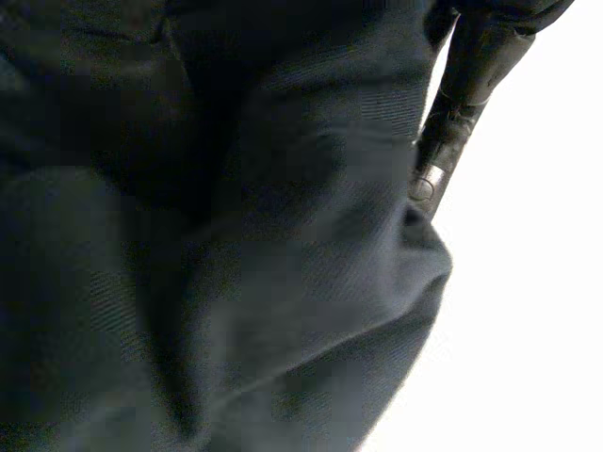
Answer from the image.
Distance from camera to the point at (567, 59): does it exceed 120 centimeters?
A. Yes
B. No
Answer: B
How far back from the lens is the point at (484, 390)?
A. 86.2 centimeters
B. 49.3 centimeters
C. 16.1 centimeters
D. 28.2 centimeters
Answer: B
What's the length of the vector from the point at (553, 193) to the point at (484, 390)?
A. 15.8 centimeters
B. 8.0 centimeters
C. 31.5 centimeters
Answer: C
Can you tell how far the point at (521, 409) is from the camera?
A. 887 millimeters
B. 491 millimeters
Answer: B
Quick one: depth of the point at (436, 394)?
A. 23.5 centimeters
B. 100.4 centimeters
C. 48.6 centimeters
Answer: C
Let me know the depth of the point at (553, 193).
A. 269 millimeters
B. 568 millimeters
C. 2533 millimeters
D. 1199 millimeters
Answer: B
